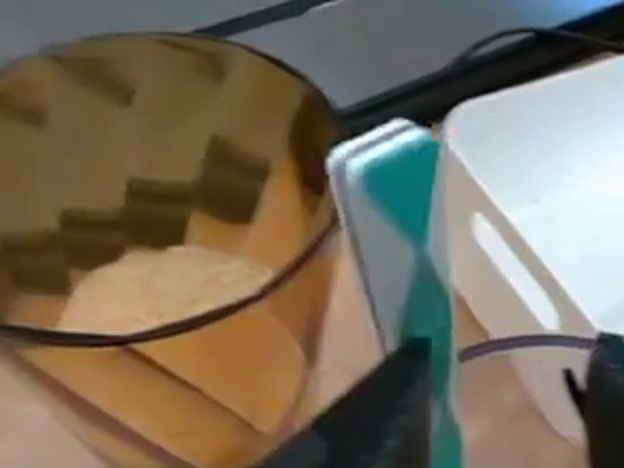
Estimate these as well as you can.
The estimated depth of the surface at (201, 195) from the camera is 0.210 m.
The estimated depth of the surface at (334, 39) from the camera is 1.827 m.
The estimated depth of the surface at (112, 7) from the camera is 1.909 m.
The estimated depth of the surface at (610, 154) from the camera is 0.337 m.
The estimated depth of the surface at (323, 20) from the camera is 1.884 m.
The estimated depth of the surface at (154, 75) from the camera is 0.183 m.
